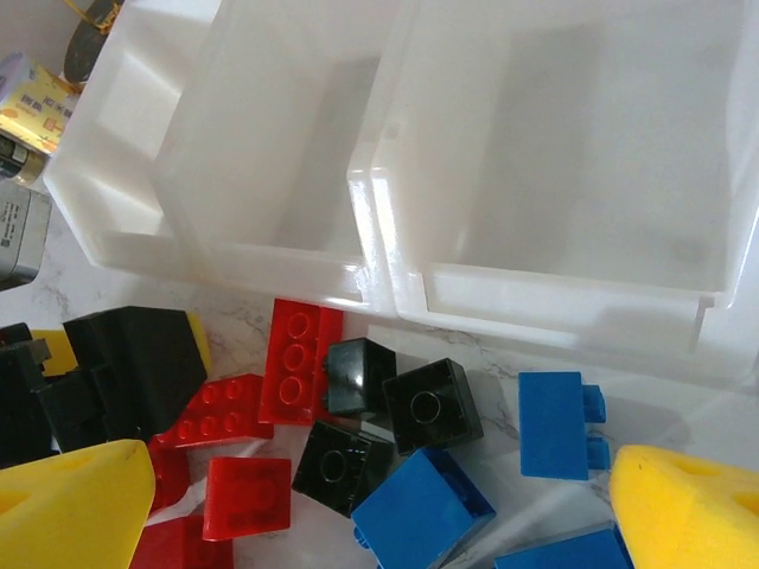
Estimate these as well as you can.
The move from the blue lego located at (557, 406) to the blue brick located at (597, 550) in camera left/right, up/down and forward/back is 1 centimeter to the right, 4 centimeters down and 0 centimeters back.
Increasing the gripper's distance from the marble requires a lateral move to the left.
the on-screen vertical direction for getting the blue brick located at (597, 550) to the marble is up
